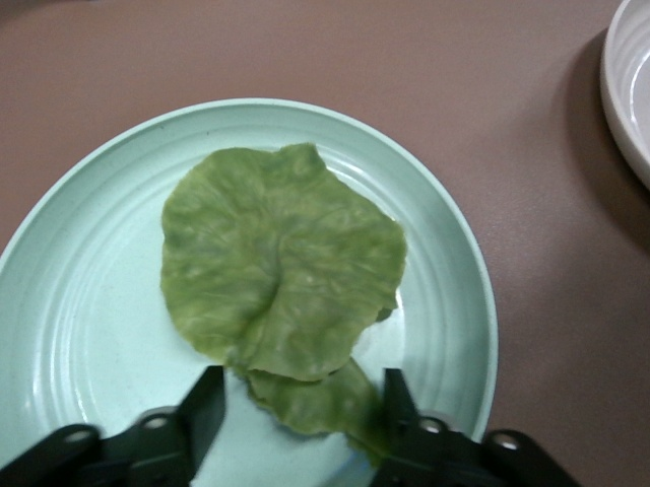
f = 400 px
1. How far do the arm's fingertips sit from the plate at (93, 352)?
The fingertips are 0.090 meters from the plate at (93, 352).
